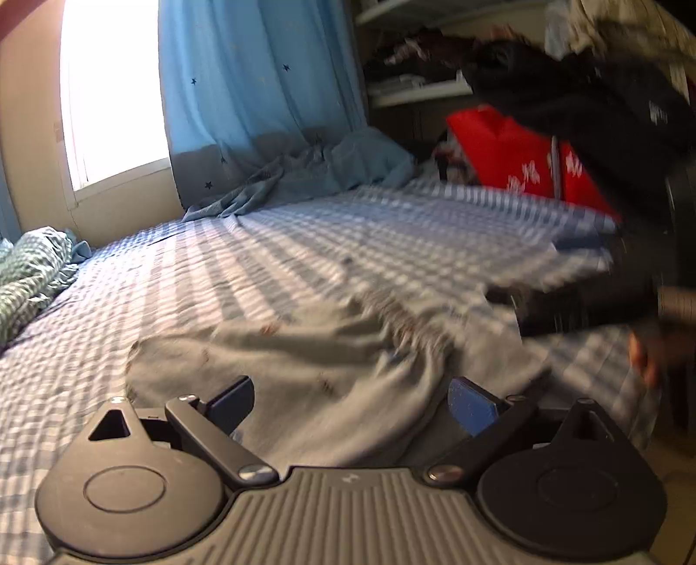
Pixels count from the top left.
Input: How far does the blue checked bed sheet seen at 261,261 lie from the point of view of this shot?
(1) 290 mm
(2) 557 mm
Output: (2)
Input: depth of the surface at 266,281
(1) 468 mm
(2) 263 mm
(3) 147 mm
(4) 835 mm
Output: (1)
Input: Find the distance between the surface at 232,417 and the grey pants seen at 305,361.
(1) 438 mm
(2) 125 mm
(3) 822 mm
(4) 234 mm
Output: (2)
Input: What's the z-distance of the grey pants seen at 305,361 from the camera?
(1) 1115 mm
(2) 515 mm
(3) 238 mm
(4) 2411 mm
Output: (3)
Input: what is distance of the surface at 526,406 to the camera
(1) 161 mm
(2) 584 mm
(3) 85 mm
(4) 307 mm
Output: (3)
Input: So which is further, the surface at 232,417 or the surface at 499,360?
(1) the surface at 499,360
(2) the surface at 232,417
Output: (1)
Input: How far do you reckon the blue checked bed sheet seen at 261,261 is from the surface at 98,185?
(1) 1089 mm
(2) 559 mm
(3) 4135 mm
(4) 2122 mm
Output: (1)
